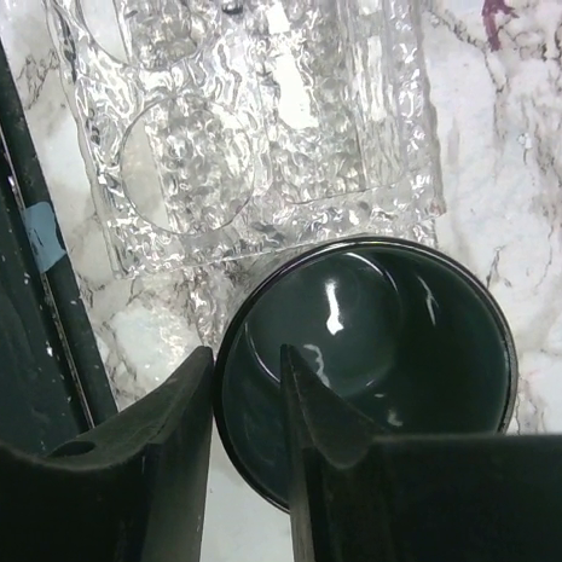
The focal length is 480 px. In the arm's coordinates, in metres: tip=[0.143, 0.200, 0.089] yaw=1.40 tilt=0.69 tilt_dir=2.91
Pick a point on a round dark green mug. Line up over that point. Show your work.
Round dark green mug: pixel (382, 340)
Going straight down, the gripper lands at: (246, 306)
Gap right in the image ≈ 0.056 m
Gap up in the image ≈ -0.009 m
Image right, in the arm's axes = (cos(yaw), sin(yaw)) = (cos(1.40), sin(1.40)) = (0.170, 0.985)
Image up, in the arm's axes = (-sin(yaw), cos(yaw)) = (-0.985, 0.170)
Move = gap right × image right + gap up × image up = 0.056 × (0.170, 0.985) + (-0.009) × (-0.985, 0.170) = (0.018, 0.054) m
Target = tip + move = (0.143, 0.200) + (0.018, 0.054) = (0.161, 0.254) m
Length of the move = √(0.018² + 0.054²) = 0.057 m
Lined up already (within 0.02 m)? 0.057 ≥ 0.02, so no
